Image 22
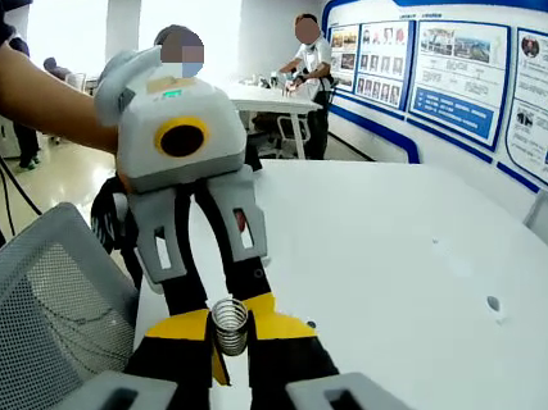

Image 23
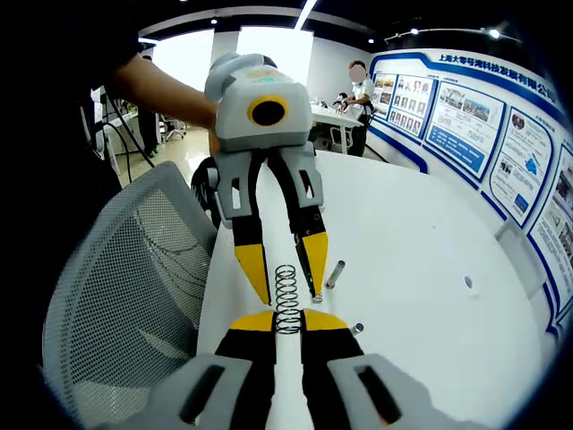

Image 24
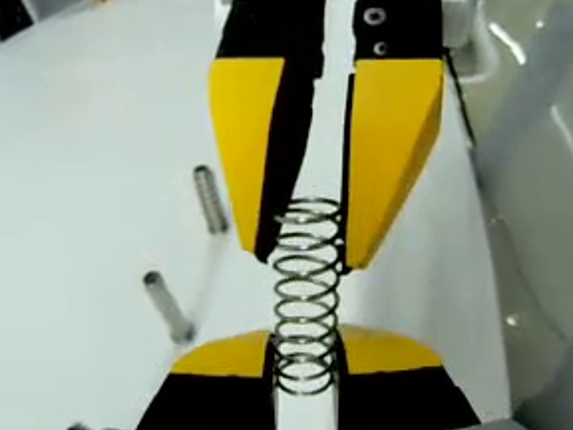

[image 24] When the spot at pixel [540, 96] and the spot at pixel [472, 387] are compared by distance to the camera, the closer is the spot at pixel [472, 387].
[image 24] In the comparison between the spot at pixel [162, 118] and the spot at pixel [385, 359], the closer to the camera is the spot at pixel [385, 359].
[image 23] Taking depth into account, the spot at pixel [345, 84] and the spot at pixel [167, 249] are 481.1 centimetres apart.
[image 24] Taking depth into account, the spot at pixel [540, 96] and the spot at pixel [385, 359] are 29.4 centimetres apart.
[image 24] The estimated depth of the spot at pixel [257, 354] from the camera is 9.6 centimetres.
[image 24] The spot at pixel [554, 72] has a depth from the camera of 27.0 centimetres.
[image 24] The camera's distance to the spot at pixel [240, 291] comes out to 28.4 centimetres.
